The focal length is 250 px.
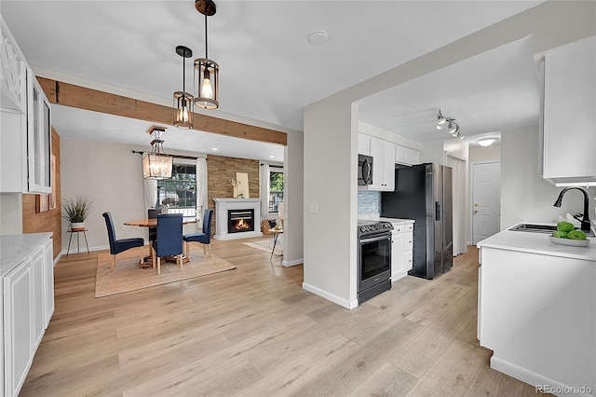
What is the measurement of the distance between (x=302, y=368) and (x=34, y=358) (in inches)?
80.9

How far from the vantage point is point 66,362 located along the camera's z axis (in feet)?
6.15

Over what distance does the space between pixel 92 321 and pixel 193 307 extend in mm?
919

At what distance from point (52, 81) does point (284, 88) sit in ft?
7.56

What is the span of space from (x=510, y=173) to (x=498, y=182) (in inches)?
98.1

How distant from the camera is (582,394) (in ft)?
4.77

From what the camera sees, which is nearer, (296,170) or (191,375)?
(191,375)

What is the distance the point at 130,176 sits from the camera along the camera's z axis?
236 inches

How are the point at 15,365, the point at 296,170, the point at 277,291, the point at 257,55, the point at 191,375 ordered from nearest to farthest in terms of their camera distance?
the point at 15,365 < the point at 191,375 < the point at 257,55 < the point at 277,291 < the point at 296,170

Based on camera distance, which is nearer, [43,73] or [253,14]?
[253,14]

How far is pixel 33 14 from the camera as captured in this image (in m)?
1.71

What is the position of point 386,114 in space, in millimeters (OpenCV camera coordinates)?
(1111, -1064, 3156)

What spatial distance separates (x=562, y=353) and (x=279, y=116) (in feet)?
12.1

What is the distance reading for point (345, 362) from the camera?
1886 mm

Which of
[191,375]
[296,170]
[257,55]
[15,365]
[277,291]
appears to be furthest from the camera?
[296,170]

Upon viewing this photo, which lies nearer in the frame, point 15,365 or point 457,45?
point 15,365

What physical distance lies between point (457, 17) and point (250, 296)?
10.7 ft

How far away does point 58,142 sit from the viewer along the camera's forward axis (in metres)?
4.91

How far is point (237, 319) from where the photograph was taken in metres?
2.55

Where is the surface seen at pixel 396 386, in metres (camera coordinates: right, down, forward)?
(0.65, 1.23, 1.64)

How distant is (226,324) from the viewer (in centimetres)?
244

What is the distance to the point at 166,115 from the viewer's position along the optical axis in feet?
10.4

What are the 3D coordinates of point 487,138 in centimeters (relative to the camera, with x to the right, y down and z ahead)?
(350, -111, 461)
